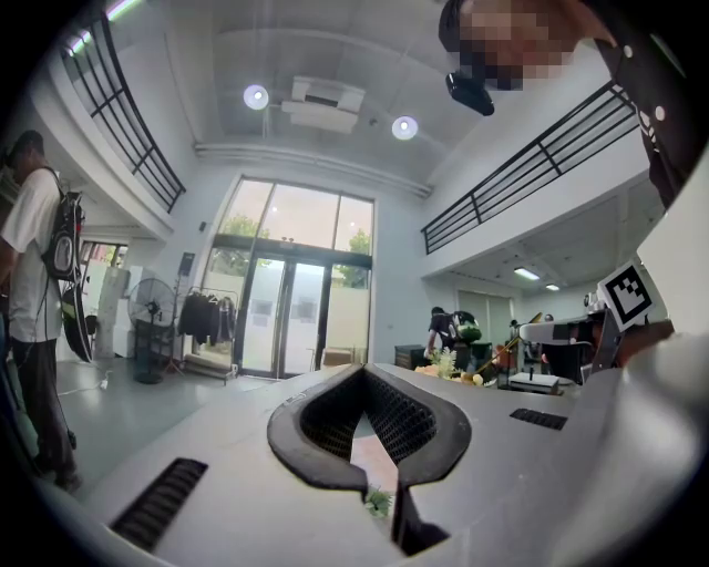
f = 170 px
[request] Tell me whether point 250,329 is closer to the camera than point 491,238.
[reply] no
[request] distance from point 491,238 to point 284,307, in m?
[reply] 3.71
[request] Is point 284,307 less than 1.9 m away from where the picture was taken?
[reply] no
